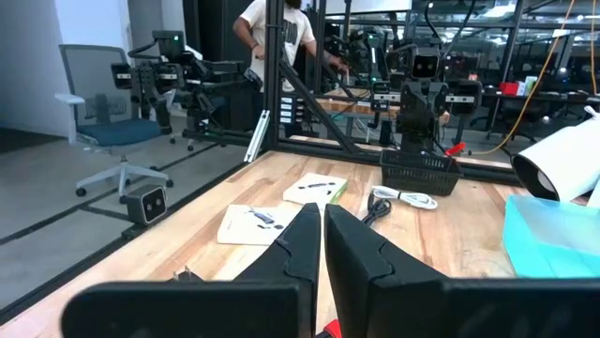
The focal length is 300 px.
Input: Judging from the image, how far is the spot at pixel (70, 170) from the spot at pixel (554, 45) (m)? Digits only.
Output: 5.32
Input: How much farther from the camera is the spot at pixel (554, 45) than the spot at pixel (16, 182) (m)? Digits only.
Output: 0.75
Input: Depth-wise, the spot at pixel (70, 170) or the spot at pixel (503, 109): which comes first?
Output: spot at pixel (70, 170)
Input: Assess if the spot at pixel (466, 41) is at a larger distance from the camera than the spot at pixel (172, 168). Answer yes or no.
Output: Yes.
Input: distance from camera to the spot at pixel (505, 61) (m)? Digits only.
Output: 3.54
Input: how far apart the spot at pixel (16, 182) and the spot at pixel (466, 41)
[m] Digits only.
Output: 4.93
